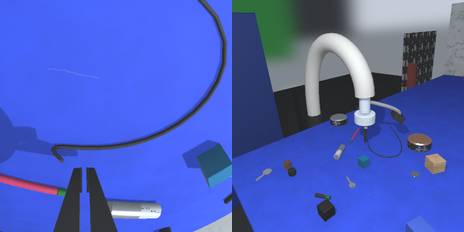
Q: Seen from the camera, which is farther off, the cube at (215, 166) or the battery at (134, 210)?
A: the battery
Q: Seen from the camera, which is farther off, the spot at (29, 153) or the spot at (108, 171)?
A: the spot at (108, 171)
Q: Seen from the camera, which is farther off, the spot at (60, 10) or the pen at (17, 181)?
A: the pen at (17, 181)
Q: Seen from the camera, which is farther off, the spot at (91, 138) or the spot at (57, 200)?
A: the spot at (57, 200)
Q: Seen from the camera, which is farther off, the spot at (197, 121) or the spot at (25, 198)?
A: the spot at (25, 198)
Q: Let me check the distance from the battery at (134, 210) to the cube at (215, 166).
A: 10.5cm
